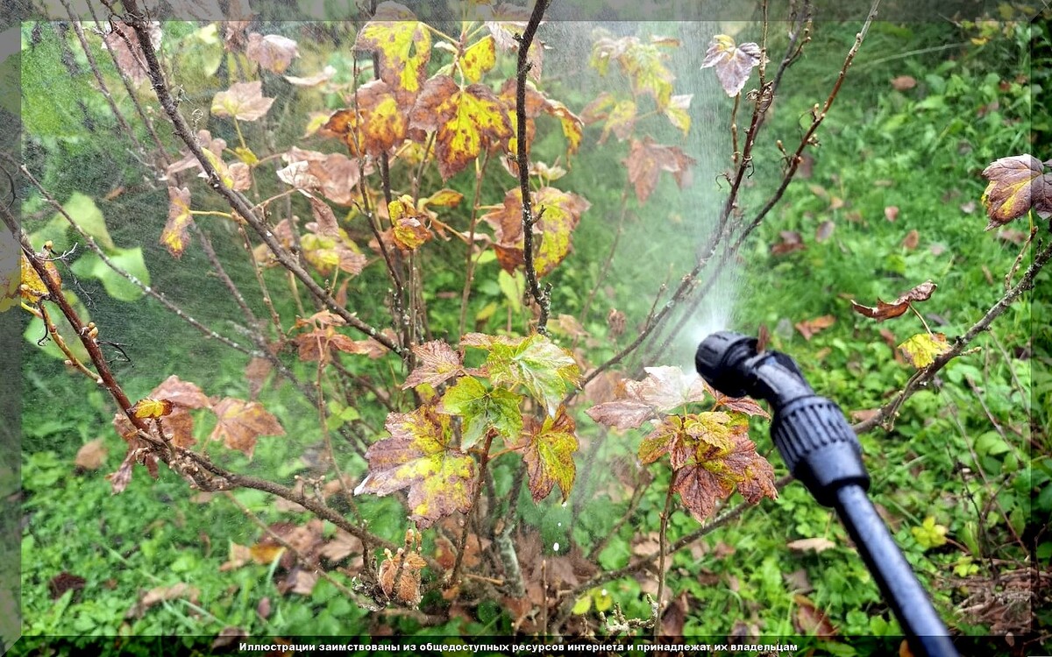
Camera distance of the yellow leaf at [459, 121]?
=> 0.46 metres
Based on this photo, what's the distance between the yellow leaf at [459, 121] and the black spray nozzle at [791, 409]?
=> 0.27 metres
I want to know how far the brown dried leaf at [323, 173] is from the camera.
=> 0.53 metres
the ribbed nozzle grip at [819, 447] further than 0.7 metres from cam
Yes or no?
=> no
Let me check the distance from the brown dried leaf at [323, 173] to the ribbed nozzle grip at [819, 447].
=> 0.39 metres
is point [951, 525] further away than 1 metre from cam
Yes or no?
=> no
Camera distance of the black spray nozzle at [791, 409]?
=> 0.32 metres
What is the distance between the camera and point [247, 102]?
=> 0.52 metres
